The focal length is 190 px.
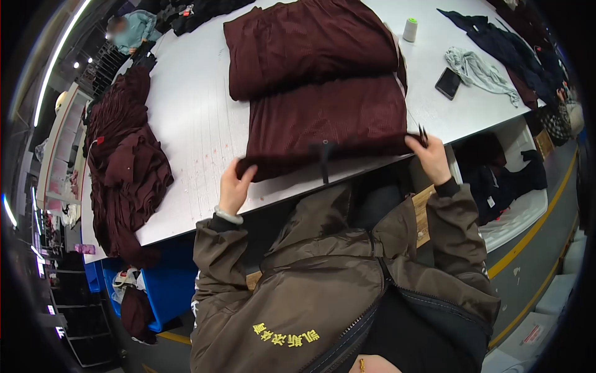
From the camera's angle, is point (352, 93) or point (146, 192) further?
point (146, 192)

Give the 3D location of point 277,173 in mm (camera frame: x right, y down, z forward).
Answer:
(-50, -26, 412)

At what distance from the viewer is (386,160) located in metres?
0.415

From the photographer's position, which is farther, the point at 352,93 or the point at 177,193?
the point at 177,193

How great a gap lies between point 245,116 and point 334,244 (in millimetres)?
454

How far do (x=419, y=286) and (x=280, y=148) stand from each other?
1.334 ft

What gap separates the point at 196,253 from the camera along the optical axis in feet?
1.187

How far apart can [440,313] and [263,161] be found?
38.8 centimetres

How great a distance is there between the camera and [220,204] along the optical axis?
37.2 centimetres

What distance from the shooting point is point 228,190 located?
14.59 inches

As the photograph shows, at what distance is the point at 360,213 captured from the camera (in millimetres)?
552

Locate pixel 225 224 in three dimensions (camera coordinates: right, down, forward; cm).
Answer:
(-16.4, 8.5, 39.5)

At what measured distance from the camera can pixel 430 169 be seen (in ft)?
1.012

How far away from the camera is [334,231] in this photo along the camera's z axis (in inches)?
18.88

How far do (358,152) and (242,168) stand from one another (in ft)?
0.800

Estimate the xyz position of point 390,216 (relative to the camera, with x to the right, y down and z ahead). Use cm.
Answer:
(25.2, 8.5, 49.0)

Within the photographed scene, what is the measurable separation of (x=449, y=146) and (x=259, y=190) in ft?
2.390

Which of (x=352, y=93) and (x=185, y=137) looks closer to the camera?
(x=352, y=93)

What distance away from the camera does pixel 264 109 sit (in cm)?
52.7

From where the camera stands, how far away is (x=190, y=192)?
545 mm

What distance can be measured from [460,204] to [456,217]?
26 mm
